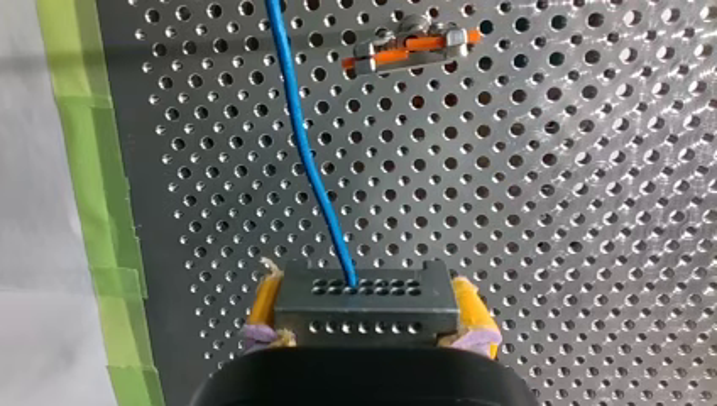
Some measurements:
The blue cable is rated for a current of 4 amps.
Using depth, how far is the spot near (411, 49) from pixel (32, 166)? Use a full sentence.
Answer:
The vector from the spot near (411, 49) to pixel (32, 166) has a length of 13.0 inches.
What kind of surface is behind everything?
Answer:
A metal sheet full of round holes
Range to pixel (208, 186)? Use a full sentence.
Answer:
From where the picture was taken, pixel (208, 186) is about 13.9 inches away.
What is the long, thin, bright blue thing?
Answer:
It looks like a cable or cord.
hey which is further back, the spot near (411, 49) or pixel (325, 24)
Use a full sentence.
Answer:
Of the spot near (411, 49) and pixel (325, 24), the camera is farther from pixel (325, 24).
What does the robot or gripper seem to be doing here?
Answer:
It seems to be handling a blue cable at a grey block with holes in it.
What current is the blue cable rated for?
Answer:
4 amps
